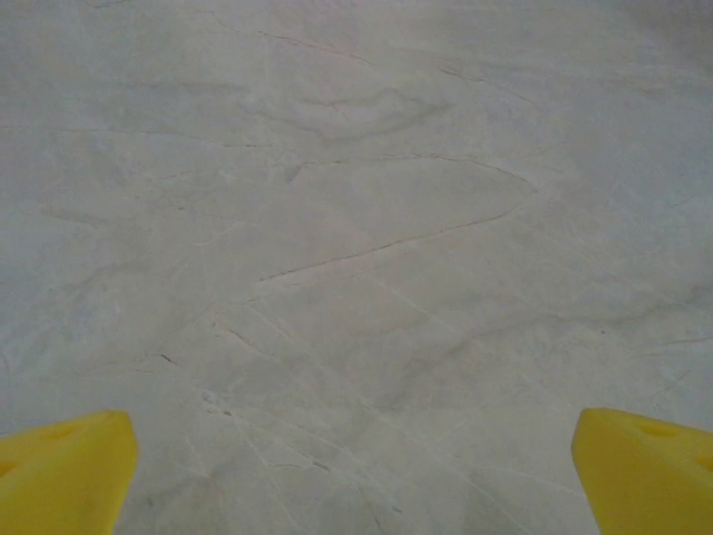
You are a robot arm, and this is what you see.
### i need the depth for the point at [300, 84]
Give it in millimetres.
215 millimetres

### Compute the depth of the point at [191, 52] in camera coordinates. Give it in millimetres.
228 millimetres

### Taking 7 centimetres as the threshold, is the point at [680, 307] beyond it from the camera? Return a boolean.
true

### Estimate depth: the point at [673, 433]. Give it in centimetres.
7.7 centimetres

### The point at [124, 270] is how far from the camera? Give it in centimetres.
15.6 centimetres

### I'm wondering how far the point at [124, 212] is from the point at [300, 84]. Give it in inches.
4.1 inches

